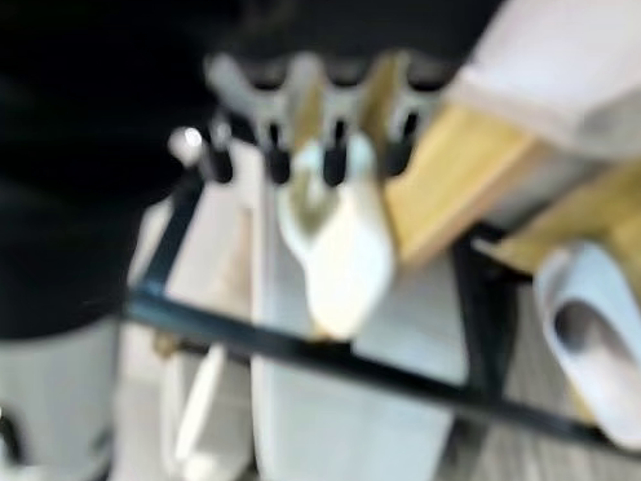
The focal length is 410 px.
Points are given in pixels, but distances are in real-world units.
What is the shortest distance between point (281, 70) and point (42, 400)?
0.098m

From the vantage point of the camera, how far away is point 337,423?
2.771ft

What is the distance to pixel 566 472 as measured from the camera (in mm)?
778

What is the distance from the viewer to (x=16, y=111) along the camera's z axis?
0.267 feet

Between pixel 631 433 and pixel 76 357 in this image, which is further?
pixel 631 433

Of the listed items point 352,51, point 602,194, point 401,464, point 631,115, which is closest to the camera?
point 352,51

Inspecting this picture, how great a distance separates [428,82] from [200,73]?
96mm

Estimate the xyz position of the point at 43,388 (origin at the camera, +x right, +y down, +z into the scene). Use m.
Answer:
(-0.066, 0.035, 0.095)

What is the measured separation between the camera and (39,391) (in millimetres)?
95

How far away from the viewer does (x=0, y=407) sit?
9.5 centimetres

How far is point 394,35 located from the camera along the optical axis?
11.3 cm

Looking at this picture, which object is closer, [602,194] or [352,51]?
[352,51]

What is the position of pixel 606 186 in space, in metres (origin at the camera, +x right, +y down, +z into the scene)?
(0.352, -0.066, 0.508)

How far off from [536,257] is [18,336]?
2.160 feet

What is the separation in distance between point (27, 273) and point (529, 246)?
2.085 feet

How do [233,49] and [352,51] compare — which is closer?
[233,49]

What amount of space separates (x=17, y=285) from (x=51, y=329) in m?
0.027

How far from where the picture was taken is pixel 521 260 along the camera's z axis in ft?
2.073

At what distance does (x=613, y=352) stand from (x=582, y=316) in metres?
0.054

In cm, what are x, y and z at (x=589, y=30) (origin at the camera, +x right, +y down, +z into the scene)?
(13.7, -10.7, 21.1)

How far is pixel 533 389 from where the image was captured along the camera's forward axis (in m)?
0.913

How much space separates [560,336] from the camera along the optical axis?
0.517 metres

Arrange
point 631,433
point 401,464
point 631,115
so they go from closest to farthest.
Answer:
point 631,115
point 631,433
point 401,464
